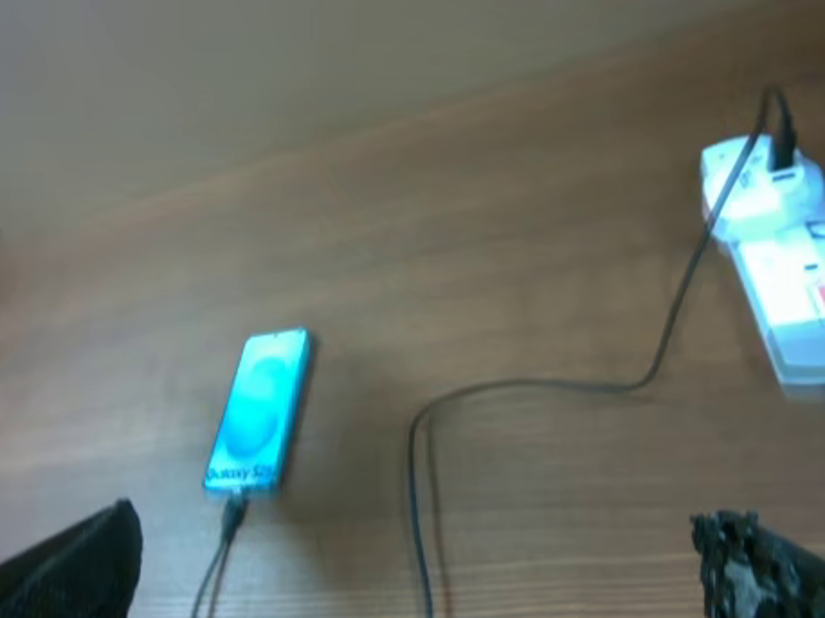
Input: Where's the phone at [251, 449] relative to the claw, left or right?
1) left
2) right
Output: 1
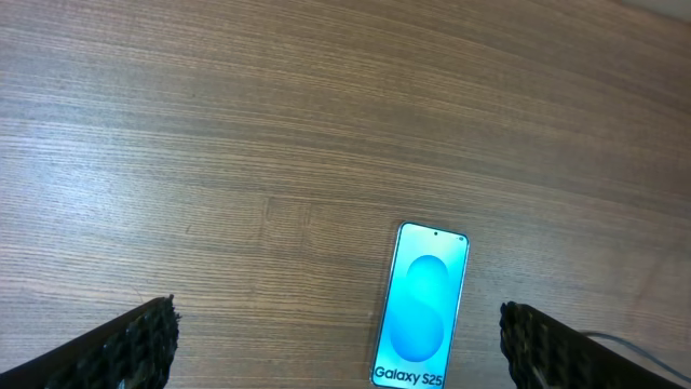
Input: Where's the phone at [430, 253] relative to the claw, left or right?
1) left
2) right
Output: 2
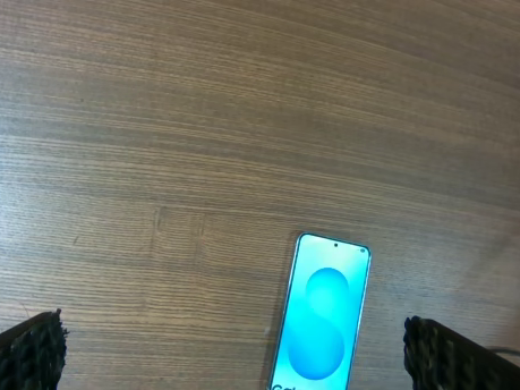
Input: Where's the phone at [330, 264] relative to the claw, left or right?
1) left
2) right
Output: 2
